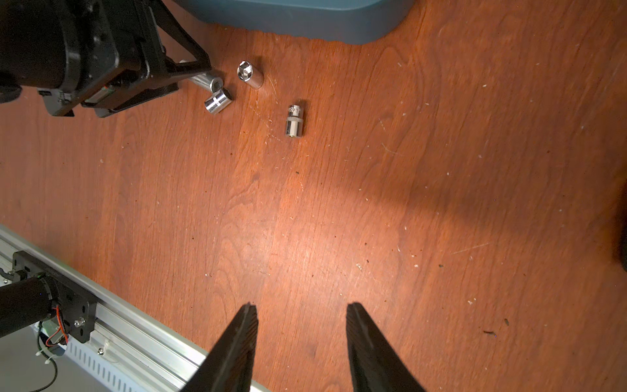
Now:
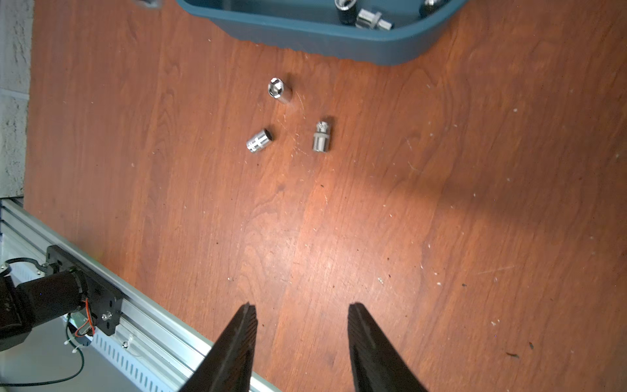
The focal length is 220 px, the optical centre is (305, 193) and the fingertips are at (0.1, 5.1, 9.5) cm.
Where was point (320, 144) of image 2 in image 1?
[292, 128]
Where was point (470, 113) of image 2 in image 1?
[441, 91]
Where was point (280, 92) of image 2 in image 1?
[250, 76]
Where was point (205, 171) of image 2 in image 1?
[177, 163]
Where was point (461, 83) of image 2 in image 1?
[431, 60]
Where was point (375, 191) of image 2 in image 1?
[350, 175]
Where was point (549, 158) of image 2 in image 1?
[518, 132]
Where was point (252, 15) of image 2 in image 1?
out of view
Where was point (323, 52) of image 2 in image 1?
[292, 32]
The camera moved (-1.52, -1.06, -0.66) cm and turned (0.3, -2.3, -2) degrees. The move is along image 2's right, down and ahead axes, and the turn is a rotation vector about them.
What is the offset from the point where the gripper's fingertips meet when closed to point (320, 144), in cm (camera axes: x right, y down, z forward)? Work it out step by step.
Match in image 1: (292, 128)
Lens distortion: small
Corrected for the turn = (292, 128) rotated by (-0.3, 2.3, 2) degrees = (303, 129)
Disparity in x = 303 - 320 = -17 px
Pixels from centre = 303 - 305 = -2 px
Depth = (focal length · move right - pixels from centre · move ahead) / disparity = (220 · (-1.52) - (-2) · (-0.66)) / (-17) = (-334.4 - 1.32) / (-17) = -335.72 / (-17) = 19.7 cm
Right of the camera ≈ 1.3 cm
Down from the camera ≈ -4.1 cm
Offset = (right, down, depth) - fingertips = (1.3, -4.1, 19.7) - (0.1, 5.1, 9.5) = (1.2, -9.2, 10.2) cm
Between the fingers? no
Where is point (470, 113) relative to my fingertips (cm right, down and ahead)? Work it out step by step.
Match in image 1: (441, 91)
Lens distortion: small
Corrected for the turn = (441, 91) rotated by (-0.3, 2.3, 2) degrees = (457, 95)
Disparity in y = 95 - 113 = -18 px
Pixels from centre = 95 - 193 = -98 px
Depth = (focal length · move down - pixels from centre · move ahead) / disparity = (220 · (-1.06) - (-98) · (-0.66)) / (-18) = (-233.2 - 64.68) / (-18) = -297.88 / (-18) = 16.5 cm
Right of the camera ≈ 12.4 cm
Down from the camera ≈ -5.6 cm
Offset = (right, down, depth) - fingertips = (12.4, -5.6, 16.5) - (0.1, 5.1, 9.5) = (12.3, -10.7, 7.0) cm
Between the fingers? no
